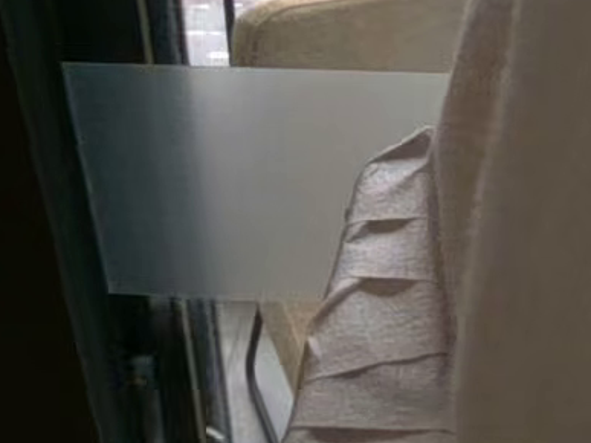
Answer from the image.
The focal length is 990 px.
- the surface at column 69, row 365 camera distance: 12.9 inches
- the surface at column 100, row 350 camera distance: 13.4 inches
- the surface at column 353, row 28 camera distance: 59.5 inches
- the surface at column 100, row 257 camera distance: 13.1 inches
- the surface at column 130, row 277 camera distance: 13.5 inches
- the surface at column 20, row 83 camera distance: 10.9 inches
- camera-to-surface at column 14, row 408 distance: 13.3 inches
